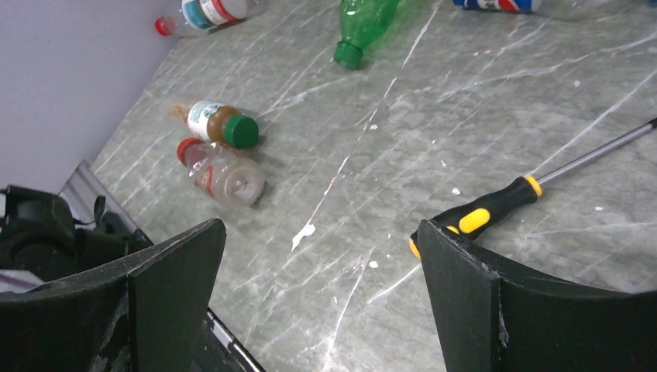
[INFO] distance camera to the surface at (171,356): 4 inches.
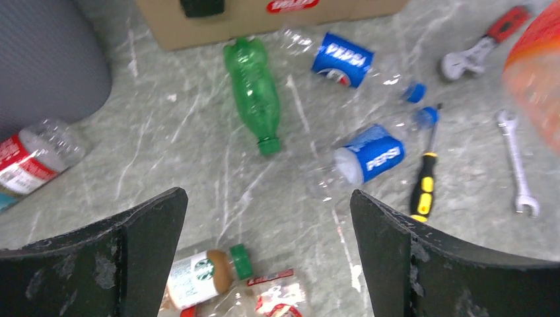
[INFO] distance camera to the surface at (282,263): 15 inches.
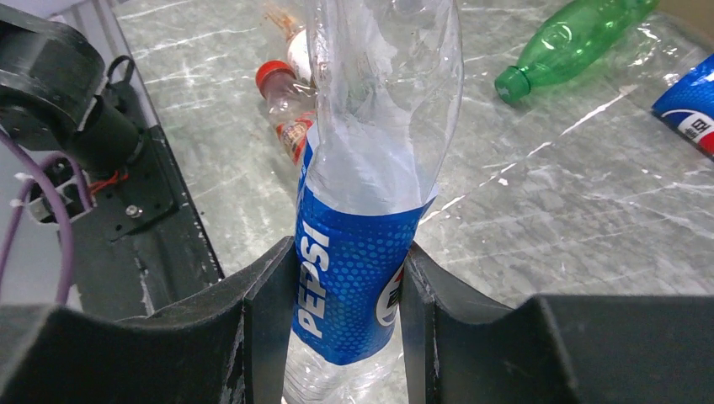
[INFO] distance camera to the surface at (190,284): 13 inches.
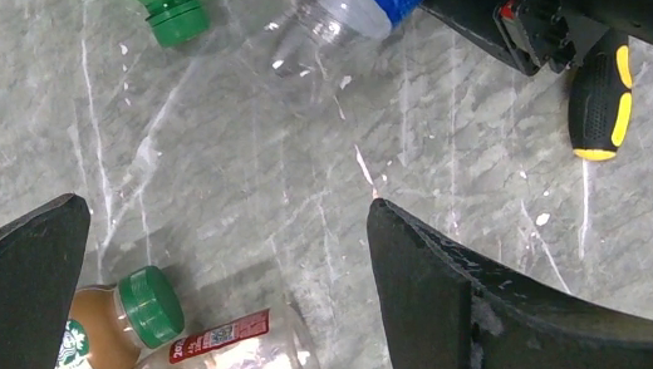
[INFO] distance camera to the surface at (430,44): 13 inches.
